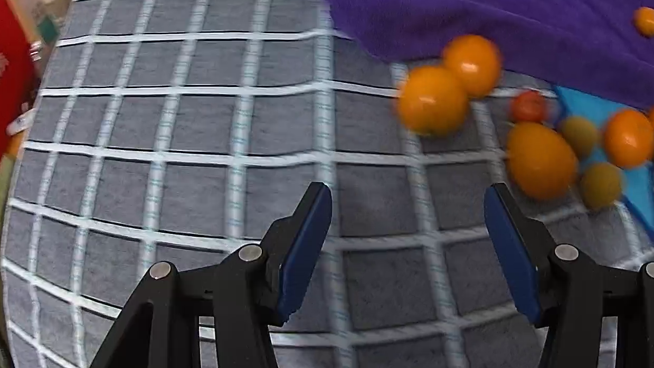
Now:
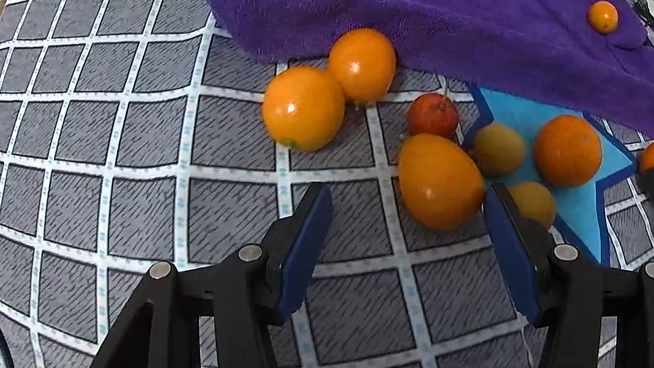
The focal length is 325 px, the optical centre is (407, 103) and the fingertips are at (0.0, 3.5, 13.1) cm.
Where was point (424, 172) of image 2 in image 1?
[531, 154]
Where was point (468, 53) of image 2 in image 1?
[553, 57]
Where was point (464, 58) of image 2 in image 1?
[549, 61]
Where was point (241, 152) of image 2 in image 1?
[376, 139]
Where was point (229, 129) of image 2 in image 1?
[361, 119]
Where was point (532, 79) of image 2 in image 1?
[599, 79]
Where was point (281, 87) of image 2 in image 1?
[419, 84]
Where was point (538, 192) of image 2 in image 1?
[610, 172]
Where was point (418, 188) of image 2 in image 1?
[527, 167]
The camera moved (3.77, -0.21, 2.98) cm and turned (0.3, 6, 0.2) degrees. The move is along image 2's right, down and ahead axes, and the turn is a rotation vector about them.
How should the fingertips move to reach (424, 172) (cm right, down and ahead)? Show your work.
In image 1: (531, 154)
Lens distortion: too large to triangulate
Depth by eye ≈ 11.8 cm
Right of the camera = (x - centre x) · depth / focal length = (424 - 407) · 11.8 / 325 = 0.6 cm
Down from the camera = (y - centre y) · depth / focal length = (172 - 103) · 11.8 / 325 = 2.5 cm
Offset = (right, down, depth) - fingertips = (0.6, 2.5, 11.8) - (0.0, 3.5, 13.1) = (0.6, -1.0, -1.3) cm
Between the fingers? maybe
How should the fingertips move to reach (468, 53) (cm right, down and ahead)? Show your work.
In image 1: (553, 57)
Lens distortion: too large to triangulate
Depth by eye ≈ 16.2 cm
Right of the camera = (x - centre x) · depth / focal length = (468 - 407) · 16.2 / 325 = 3.0 cm
Down from the camera = (y - centre y) · depth / focal length = (53 - 103) · 16.2 / 325 = -2.5 cm
Offset = (right, down, depth) - fingertips = (3.0, -2.5, 16.2) - (0.0, 3.5, 13.1) = (3.0, -6.0, 3.1) cm
Between the fingers? no
